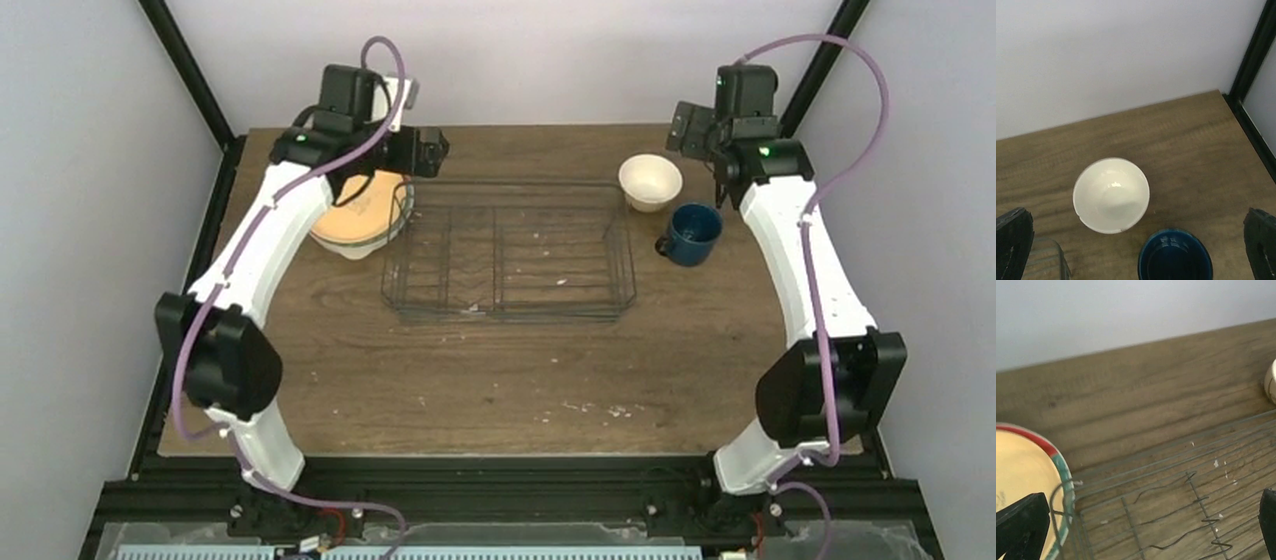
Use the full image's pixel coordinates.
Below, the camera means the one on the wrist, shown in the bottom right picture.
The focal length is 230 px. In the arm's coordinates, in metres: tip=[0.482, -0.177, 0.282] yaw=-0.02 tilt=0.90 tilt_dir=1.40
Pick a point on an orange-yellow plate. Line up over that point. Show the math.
Orange-yellow plate: at (998, 496)
Spot straight below the gripper: (1120, 524)
Error right in the picture ≈ -0.160 m
Error up in the picture ≈ 0.032 m
Picture right, in the arm's axes = (cos(yaw), sin(yaw)) = (cos(-0.02), sin(-0.02)) = (1.000, -0.020)
Picture up, in the arm's axes = (-sin(yaw), cos(yaw)) = (0.020, 1.000)
Move = error right × picture right + error up × picture up = -0.160 × (1.000, -0.020) + 0.032 × (0.020, 1.000) = (-0.159, 0.035) m
Target = tip + move = (0.482, -0.177) + (-0.159, 0.035) = (0.323, -0.142) m
Distance to move = √((-0.159)² + 0.035²) = 0.163 m
Lined up already (within 0.02 m)? 0.163 ≥ 0.02, so no
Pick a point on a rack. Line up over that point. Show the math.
Rack: at (1220, 466)
Spot straight below the gripper: (1120, 524)
Error right in the picture ≈ 0.169 m
Error up in the picture ≈ 0.092 m
Picture right, in the arm's axes = (cos(yaw), sin(yaw)) = (cos(-0.02), sin(-0.02)) = (1.000, -0.020)
Picture up, in the arm's axes = (-sin(yaw), cos(yaw)) = (0.020, 1.000)
Move = error right × picture right + error up × picture up = 0.169 × (1.000, -0.020) + 0.092 × (0.020, 1.000) = (0.171, 0.089) m
Target = tip + move = (0.482, -0.177) + (0.171, 0.089) = (0.653, -0.088) m
Distance to move = √(0.171² + 0.089²) = 0.193 m
Lined up already (within 0.02 m)? 0.193 ≥ 0.02, so no
